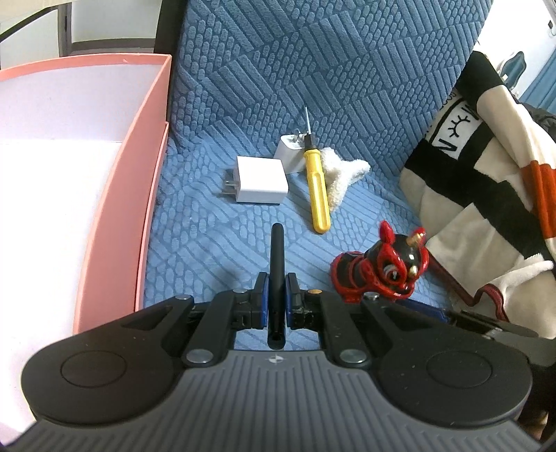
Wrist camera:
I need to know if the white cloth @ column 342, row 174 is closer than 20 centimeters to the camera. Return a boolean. False
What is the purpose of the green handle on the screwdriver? The handle is yellow.
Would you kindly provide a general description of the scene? Several small items, including a tool, white block-like objects and a red and black item, rest on a blue textured fabric. A large pink-edged container stands on the left, and a striped fabric item lies on the right. Black gripper parts occupy the foreground.
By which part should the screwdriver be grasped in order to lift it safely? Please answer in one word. Handle
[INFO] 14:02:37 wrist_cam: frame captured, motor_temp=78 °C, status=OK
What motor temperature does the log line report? The log line reports a motor temperature of 78 °C.
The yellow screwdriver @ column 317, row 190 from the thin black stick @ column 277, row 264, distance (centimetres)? About 15.6 centimeters
